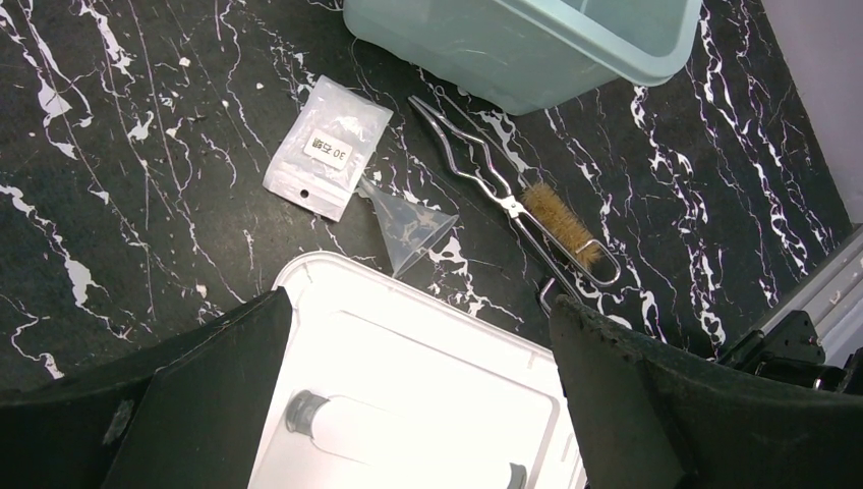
From what you can see, is the white packet at x=328, y=147 too wide to fit between fingers opened to 0.03 meters? Return a boolean.
true
The teal bin at x=525, y=51 doesn't move. Which direction in the frame, up or down, does the white lid at x=448, y=379 have to travel to reach it?
up
Up or down: where is the white lid at x=448, y=379 in the image relative to the funnel at x=414, y=224?
down
With respect to the teal bin at x=525, y=51, is the white packet at x=328, y=147 on the right or the left as seen in the photo?
left
From the white packet at x=328, y=147, which vertical direction in the image leads to the white lid at x=448, y=379? Say up or down.
down
